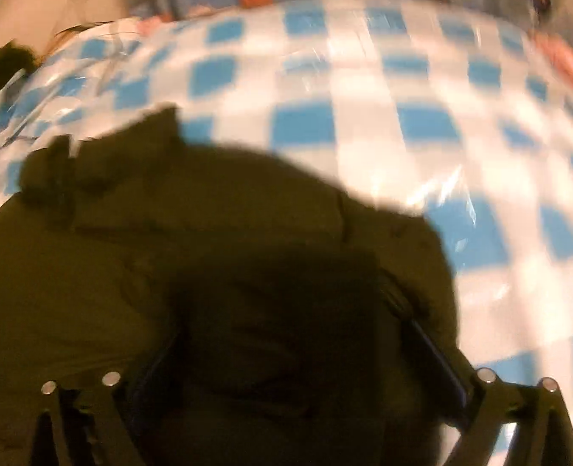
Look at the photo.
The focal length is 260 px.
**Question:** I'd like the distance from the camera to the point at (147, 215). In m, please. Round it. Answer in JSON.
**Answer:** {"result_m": 0.16}

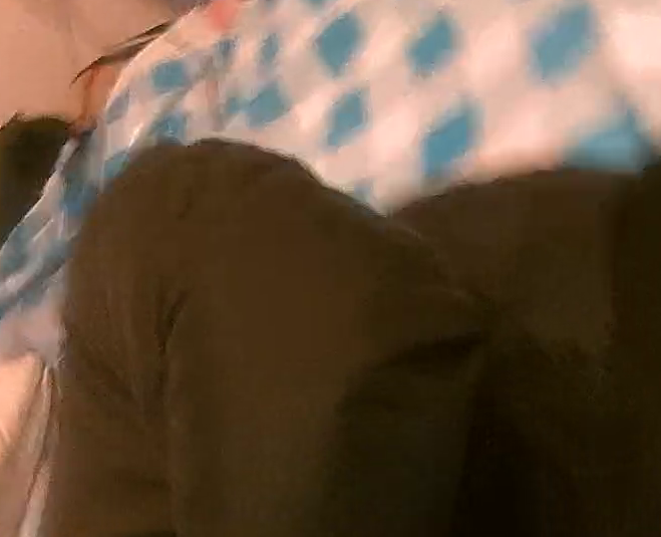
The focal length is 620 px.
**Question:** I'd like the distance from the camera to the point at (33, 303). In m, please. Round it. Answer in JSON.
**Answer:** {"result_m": 0.80}

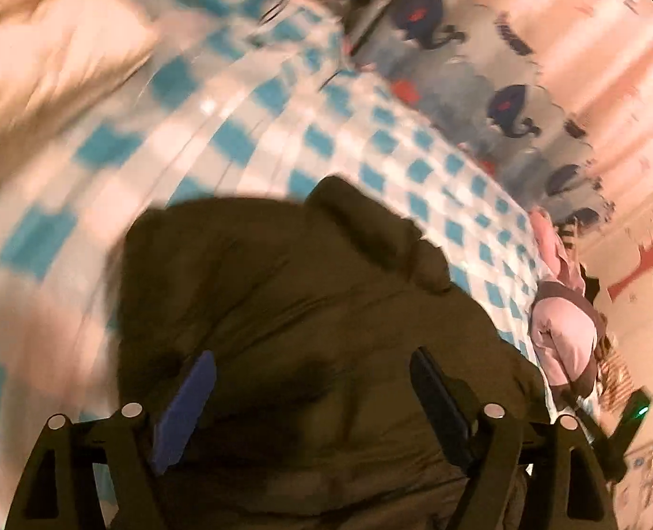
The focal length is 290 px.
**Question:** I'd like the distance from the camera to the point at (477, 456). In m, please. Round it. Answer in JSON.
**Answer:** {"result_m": 0.06}

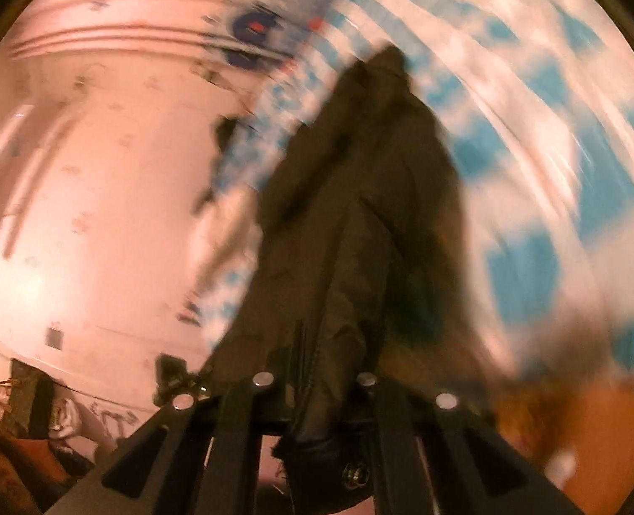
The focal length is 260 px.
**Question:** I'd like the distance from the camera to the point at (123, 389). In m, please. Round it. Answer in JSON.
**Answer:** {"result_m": 0.72}

